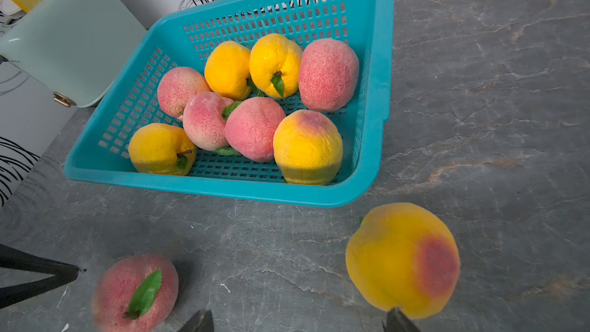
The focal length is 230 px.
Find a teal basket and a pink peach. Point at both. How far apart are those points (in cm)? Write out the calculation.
Teal basket: pixel (337, 3), depth ≈ 28.6 cm
Pink peach: pixel (254, 120), depth ≈ 25.6 cm
Difference in the image plane ≈ 17.0 cm
Depth difference = 28.6 - 25.6 = 3.0 cm
Total distance = √(difference in the image plane² + depth difference²) = √(17.0² + 3.0²) = 17.3 cm
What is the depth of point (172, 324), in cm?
25.6
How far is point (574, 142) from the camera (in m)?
0.21
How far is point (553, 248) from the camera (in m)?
0.18
